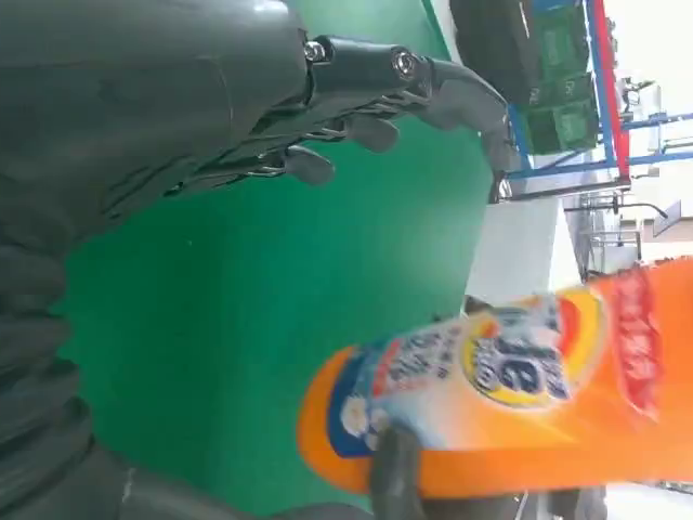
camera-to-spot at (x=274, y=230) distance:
39.5 cm
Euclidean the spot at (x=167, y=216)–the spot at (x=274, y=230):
10.2 cm
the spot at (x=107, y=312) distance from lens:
27.5 cm
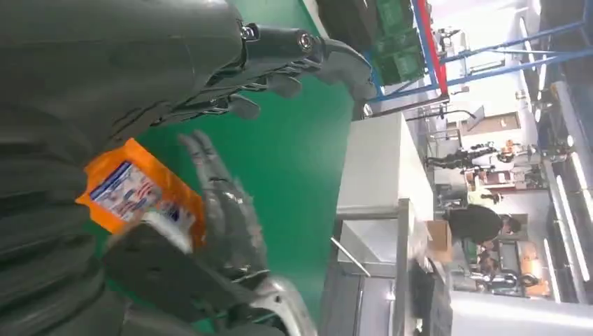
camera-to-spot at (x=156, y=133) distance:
34.4 cm
